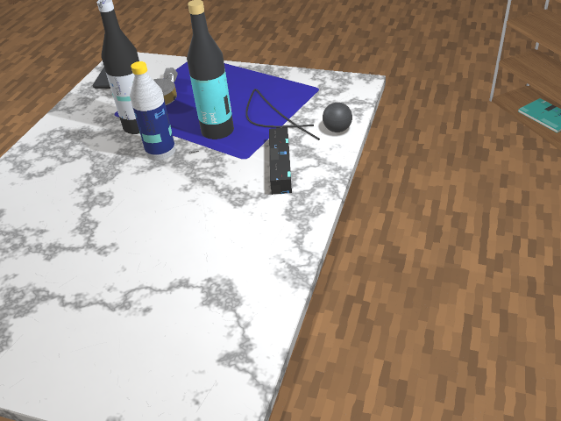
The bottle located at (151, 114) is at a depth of 1.23 metres.
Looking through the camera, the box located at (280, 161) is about 1.22 metres away.
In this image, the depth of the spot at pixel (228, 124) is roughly 1.35 metres.
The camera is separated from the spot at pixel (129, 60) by 1.28 metres.
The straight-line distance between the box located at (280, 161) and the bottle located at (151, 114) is 0.28 metres.
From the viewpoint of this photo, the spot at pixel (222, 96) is 1.29 metres away.
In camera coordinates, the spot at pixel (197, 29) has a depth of 1.20 metres.
